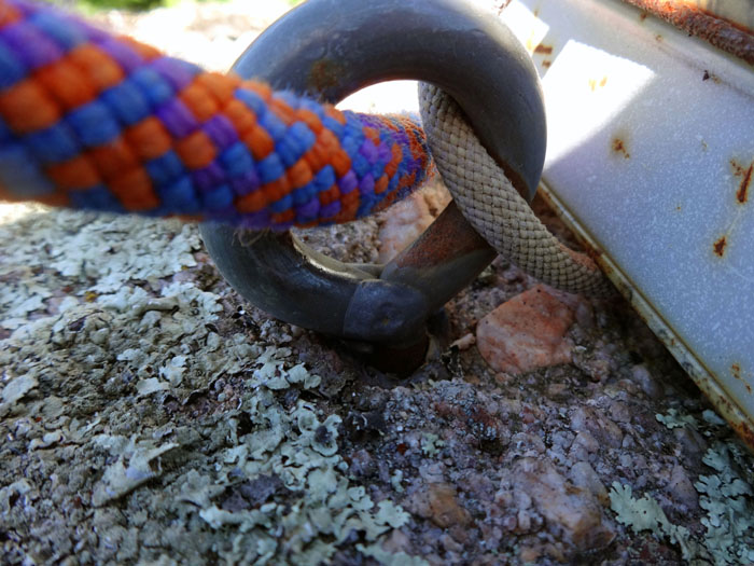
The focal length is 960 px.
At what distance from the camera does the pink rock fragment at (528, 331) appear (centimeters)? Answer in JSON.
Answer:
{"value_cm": 23.4}
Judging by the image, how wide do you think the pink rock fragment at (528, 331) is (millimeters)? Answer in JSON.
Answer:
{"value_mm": 26}
